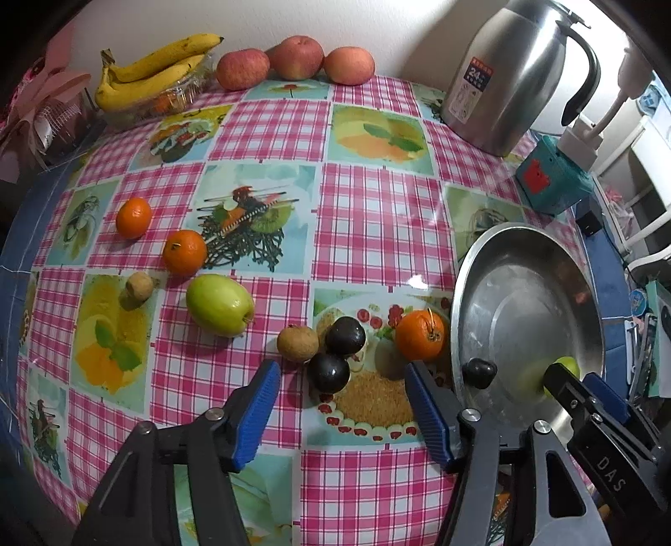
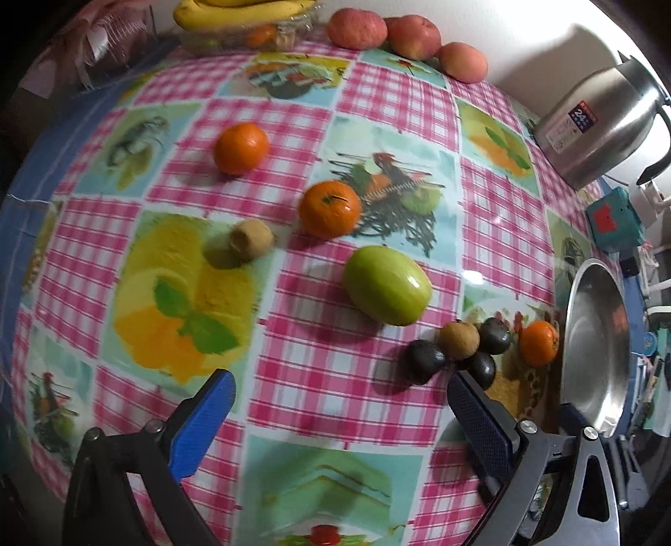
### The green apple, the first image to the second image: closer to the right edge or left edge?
right edge

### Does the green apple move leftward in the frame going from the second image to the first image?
yes

